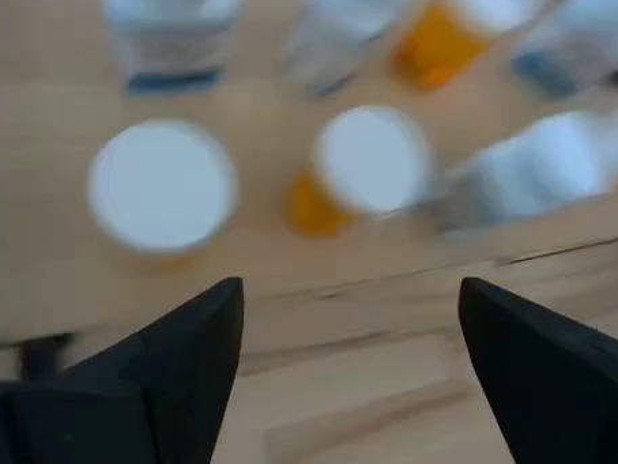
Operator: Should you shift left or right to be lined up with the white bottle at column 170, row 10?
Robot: left
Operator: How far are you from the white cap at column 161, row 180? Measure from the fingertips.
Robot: ~3in
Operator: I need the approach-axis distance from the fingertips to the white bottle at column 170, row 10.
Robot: ~3in
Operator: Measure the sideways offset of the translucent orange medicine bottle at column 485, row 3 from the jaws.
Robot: 3in right
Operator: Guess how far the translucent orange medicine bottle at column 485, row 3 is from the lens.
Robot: ~8in
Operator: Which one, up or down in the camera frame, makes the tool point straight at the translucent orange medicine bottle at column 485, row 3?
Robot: up
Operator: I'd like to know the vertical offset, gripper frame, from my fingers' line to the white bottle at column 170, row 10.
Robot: 3in up
